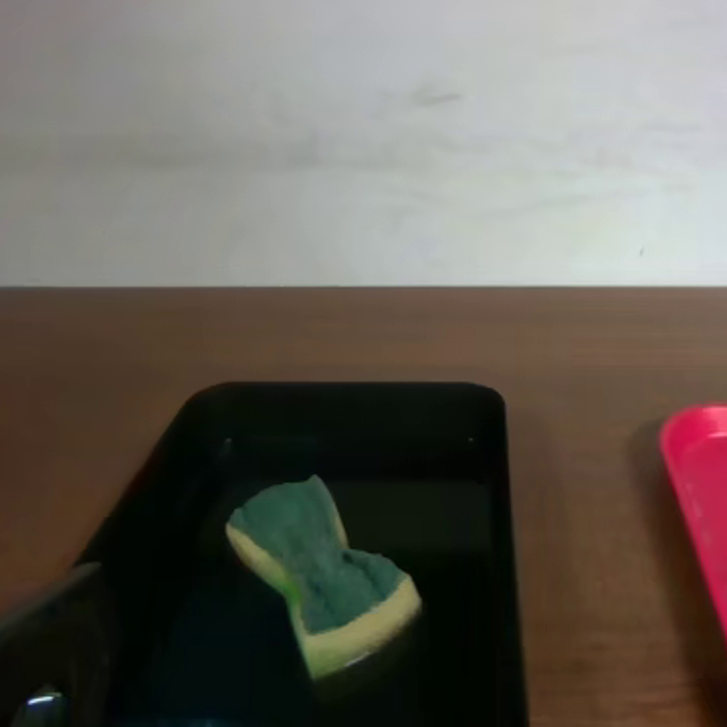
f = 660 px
Prompt: The sponge @ (350,594), relative to the gripper: left side or right side?
Response: left

Prompt: Would a 18 cm advance of the TCP along its approach vector fall short of the sponge @ (350,594)? (yes/no)
Response: no

